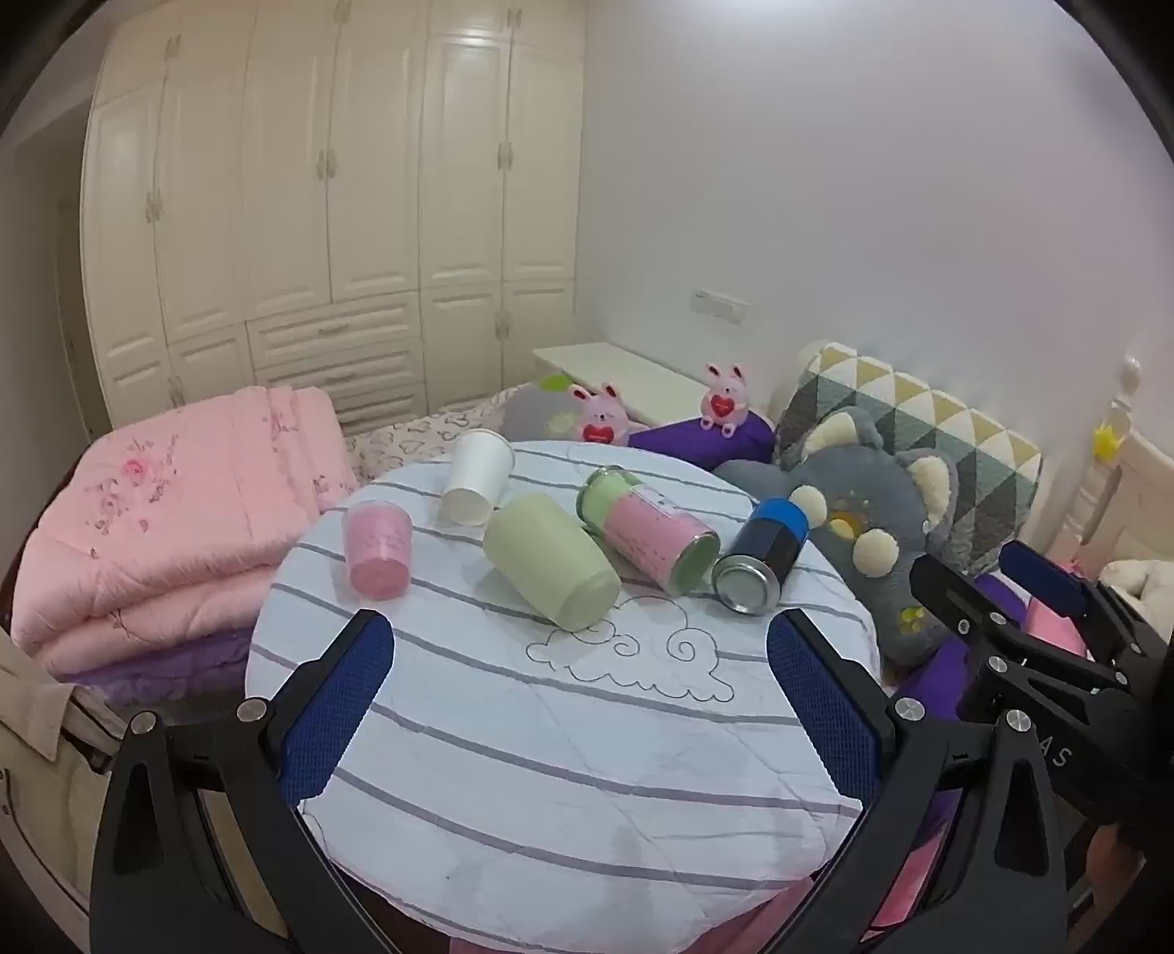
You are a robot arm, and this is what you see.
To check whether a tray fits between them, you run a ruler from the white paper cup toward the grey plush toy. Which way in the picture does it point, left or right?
Right.

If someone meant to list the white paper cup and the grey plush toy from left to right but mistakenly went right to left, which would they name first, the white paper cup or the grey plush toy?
The grey plush toy.

